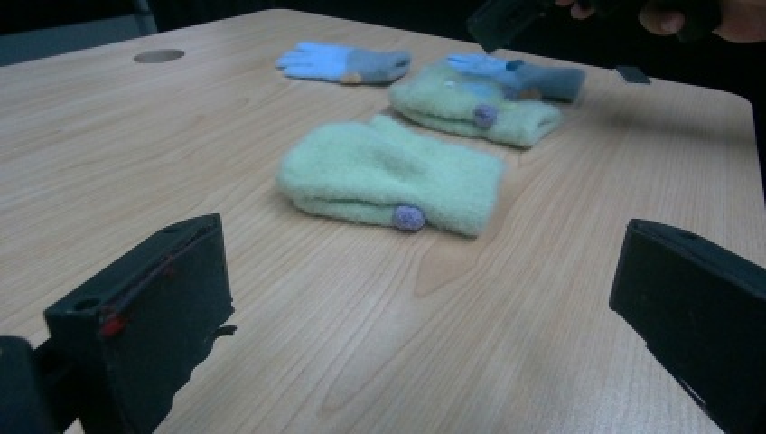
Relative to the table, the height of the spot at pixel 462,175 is 2cm.
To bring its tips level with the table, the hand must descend 5cm.
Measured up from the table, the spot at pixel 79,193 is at 0cm.
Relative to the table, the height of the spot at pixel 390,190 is 2cm.
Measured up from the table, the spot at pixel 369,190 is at 2cm.
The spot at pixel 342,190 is 2cm above the table.
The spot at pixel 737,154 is 0cm above the table.
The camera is 13cm above the table.
